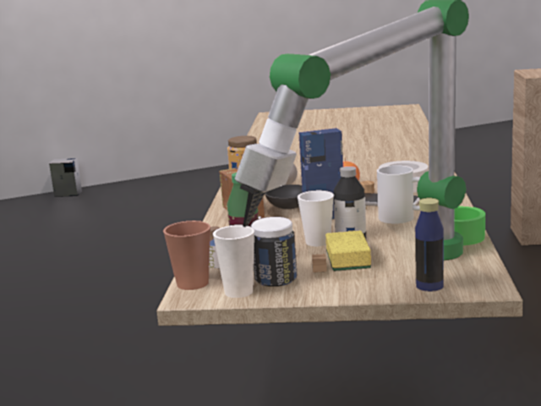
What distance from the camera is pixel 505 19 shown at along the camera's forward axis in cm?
527.1

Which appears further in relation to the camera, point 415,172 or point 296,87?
point 415,172

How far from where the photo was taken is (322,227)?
1520 mm

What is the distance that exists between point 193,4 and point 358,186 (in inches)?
128.17

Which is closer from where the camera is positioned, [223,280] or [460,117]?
[223,280]

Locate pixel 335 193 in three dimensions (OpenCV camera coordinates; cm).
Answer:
(12.5, -1.9, 152.9)

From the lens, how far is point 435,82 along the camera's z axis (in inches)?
52.96

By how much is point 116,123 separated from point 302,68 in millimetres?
3608

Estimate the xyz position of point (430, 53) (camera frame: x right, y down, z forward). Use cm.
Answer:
(27.2, -25.3, 134.2)

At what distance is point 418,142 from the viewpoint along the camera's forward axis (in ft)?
7.54

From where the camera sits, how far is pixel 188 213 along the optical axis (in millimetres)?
3933

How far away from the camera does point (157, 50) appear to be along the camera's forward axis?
4.52 meters

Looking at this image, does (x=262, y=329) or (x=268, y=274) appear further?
(x=262, y=329)

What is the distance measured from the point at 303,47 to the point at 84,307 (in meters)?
2.49

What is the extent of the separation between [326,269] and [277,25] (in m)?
3.53

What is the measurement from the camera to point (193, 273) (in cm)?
135.8

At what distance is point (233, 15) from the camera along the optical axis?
181.92 inches

